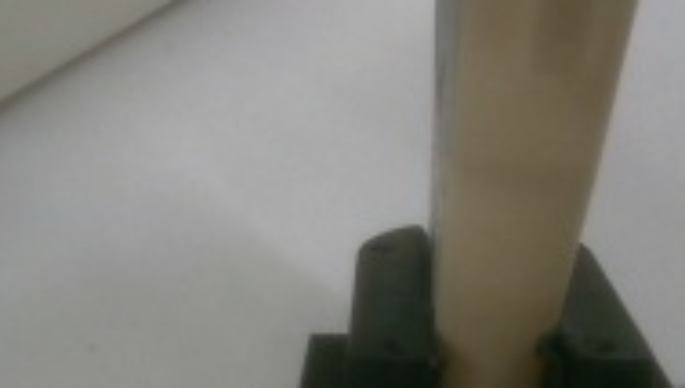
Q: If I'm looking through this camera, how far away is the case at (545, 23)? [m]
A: Approximately 0.061 m.
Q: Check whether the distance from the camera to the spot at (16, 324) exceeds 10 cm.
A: Yep.
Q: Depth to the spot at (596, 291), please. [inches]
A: Approximately 3.4 in.
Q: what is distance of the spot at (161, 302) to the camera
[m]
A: Approximately 0.233 m.
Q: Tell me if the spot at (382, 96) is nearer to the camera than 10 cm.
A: Nope.
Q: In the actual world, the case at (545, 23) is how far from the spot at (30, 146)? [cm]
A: Approximately 26.5 cm.
